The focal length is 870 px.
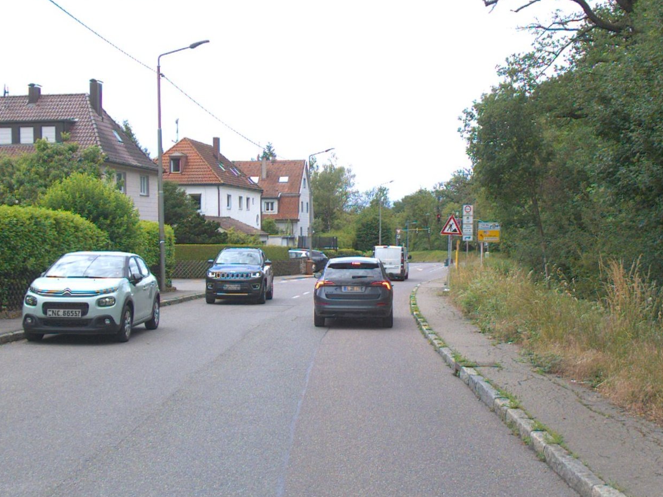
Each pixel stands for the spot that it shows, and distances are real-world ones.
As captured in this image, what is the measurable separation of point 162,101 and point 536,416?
24.1 meters

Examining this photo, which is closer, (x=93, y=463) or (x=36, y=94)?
(x=93, y=463)

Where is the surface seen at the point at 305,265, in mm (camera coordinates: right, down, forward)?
(-1752, 1121, 58631)

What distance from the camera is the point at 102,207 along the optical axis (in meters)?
24.6

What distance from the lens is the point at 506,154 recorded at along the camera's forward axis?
3644 cm

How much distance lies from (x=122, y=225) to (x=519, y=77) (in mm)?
17307

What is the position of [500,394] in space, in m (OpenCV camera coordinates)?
(1.80, 1.48, 9.16)

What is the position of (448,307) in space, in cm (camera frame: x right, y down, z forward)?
(338, 163, 2508)

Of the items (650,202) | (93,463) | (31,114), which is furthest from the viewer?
(31,114)

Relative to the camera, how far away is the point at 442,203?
32.1 m

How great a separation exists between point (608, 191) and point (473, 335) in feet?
12.0

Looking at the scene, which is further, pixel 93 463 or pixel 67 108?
pixel 67 108

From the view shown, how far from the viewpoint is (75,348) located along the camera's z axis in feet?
46.1

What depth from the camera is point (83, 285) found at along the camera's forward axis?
14530 mm

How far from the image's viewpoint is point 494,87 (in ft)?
128

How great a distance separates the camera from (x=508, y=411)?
8456 millimetres

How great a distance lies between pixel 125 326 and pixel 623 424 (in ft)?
30.4

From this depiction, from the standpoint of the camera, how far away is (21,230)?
61.9 feet

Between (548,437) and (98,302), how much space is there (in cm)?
904

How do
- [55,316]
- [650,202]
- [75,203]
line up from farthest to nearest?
[75,203], [650,202], [55,316]

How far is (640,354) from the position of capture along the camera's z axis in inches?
362

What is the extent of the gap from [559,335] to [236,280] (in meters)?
14.7

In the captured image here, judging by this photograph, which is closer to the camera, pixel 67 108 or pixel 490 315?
pixel 490 315
